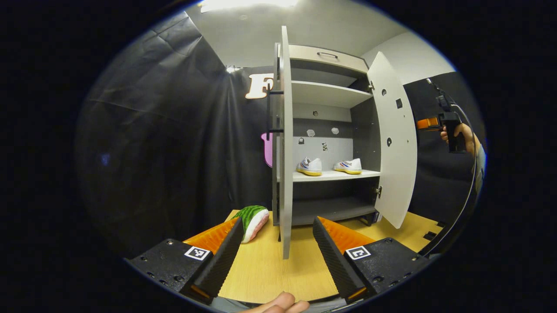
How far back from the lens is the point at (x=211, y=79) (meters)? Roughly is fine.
0.70m
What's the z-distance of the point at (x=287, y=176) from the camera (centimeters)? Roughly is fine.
24cm
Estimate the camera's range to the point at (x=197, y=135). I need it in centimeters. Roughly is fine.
69cm
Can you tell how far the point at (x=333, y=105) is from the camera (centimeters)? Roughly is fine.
77cm
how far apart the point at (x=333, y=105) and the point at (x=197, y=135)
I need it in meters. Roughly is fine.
0.85m
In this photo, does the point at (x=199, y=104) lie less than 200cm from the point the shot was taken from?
Yes
